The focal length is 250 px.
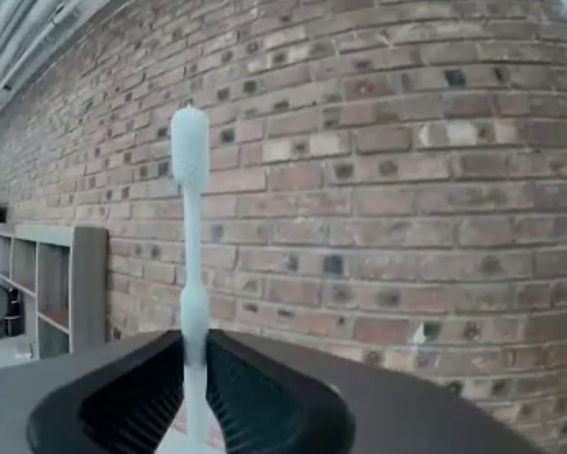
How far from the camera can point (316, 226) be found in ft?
1.68

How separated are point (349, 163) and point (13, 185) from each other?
187.2 centimetres

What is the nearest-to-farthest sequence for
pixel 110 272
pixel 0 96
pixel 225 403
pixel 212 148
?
pixel 225 403
pixel 212 148
pixel 110 272
pixel 0 96

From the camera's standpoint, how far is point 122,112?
68.1cm

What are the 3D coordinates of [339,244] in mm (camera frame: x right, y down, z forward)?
(107, 33, 501)

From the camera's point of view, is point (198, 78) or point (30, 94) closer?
point (198, 78)

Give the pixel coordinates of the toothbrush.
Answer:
[189,270]

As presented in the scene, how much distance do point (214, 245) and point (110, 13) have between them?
1.26 meters

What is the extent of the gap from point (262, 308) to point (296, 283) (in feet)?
0.30

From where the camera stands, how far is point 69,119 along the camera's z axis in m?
0.79

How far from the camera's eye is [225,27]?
585mm

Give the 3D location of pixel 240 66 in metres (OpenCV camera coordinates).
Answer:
(-0.086, -0.411, 0.569)

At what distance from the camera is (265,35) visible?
0.55m

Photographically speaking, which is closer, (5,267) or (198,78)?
(198,78)

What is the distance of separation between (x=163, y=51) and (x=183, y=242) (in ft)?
2.10

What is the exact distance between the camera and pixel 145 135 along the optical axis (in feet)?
2.11

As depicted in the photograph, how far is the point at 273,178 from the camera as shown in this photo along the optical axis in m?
0.54

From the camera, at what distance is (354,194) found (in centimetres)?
49.8
